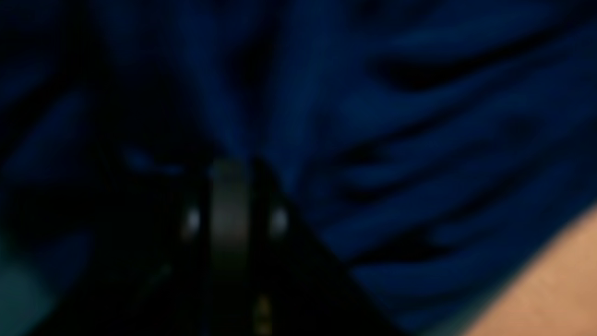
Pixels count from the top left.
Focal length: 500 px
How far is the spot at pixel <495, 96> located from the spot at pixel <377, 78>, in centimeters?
It comes to 4.2 cm.
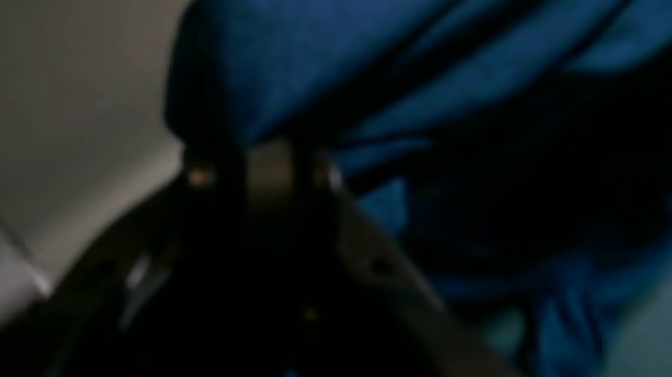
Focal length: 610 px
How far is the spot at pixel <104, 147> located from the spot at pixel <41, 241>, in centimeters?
It comes to 10.4 cm.
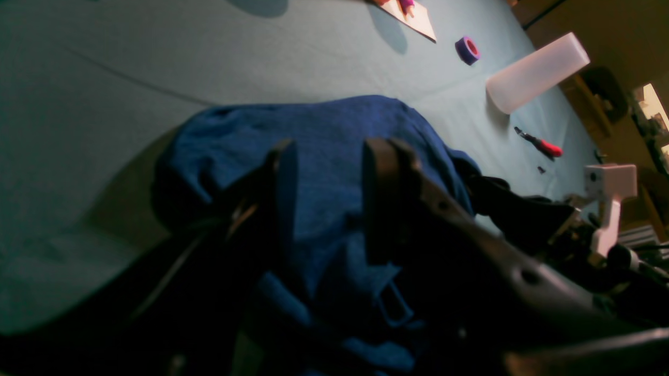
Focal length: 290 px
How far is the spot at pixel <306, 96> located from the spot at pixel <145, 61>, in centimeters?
It comes to 12.0 cm.
